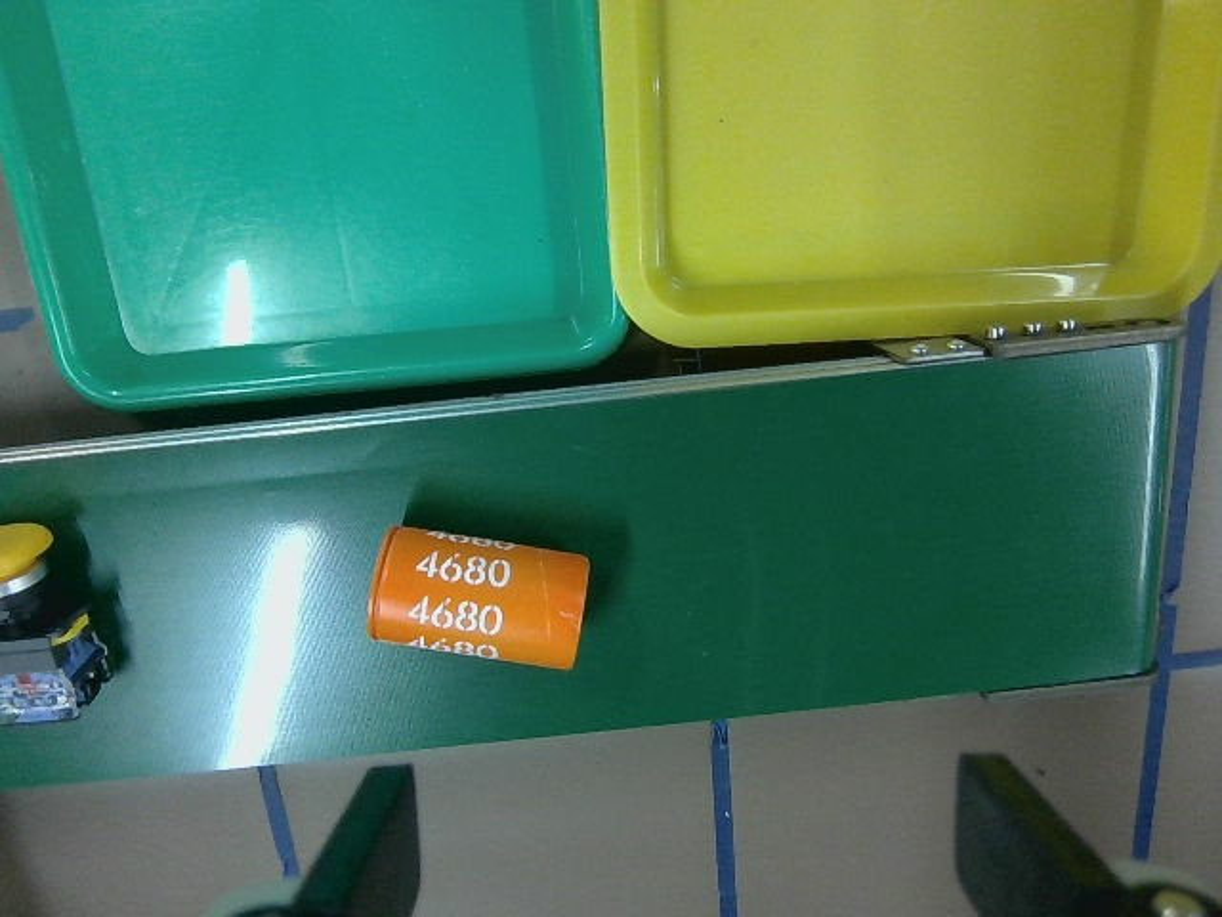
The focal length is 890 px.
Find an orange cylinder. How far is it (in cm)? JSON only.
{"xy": [451, 593], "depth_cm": 33.7}
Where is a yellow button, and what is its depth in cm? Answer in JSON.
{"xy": [23, 539], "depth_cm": 34.8}
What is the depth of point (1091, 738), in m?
0.483
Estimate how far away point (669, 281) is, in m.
0.393
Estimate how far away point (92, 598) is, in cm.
36.9
